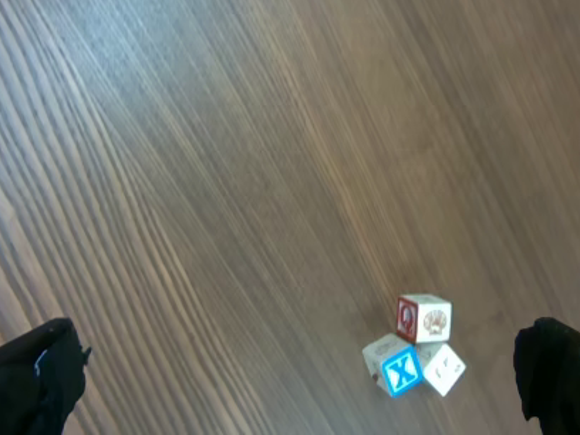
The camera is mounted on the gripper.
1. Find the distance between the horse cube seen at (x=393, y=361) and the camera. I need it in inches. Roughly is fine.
13 in
